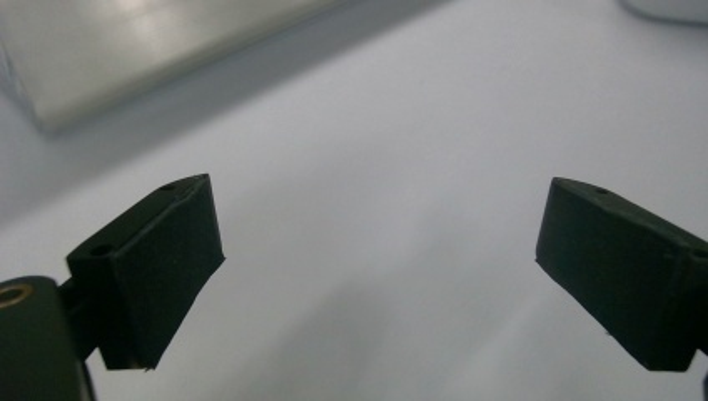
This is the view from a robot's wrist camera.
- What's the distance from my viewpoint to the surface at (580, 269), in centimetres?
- approximately 8.3 cm
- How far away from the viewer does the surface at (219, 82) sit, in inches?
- approximately 8.3 in
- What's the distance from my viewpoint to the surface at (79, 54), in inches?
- approximately 7.9 in
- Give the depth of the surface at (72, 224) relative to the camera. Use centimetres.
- approximately 15.8 cm
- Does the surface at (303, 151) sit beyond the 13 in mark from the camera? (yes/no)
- no
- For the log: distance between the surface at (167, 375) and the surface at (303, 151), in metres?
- approximately 0.111 m
